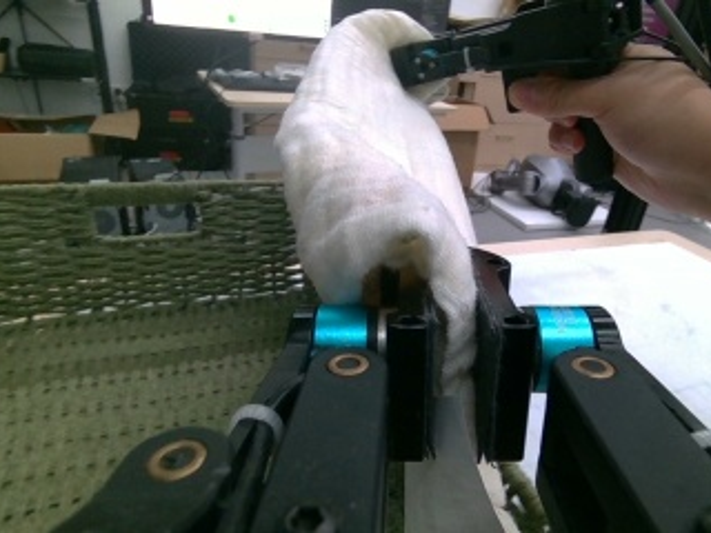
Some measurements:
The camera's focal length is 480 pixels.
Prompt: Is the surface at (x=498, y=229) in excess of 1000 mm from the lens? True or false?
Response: True.

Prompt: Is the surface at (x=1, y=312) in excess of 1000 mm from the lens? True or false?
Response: False.

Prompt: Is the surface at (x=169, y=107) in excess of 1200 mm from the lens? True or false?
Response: True.

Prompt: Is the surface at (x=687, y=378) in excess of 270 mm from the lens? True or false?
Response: True.

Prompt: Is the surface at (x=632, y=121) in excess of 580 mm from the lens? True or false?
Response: False.

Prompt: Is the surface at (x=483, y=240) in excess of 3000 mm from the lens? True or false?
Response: False.

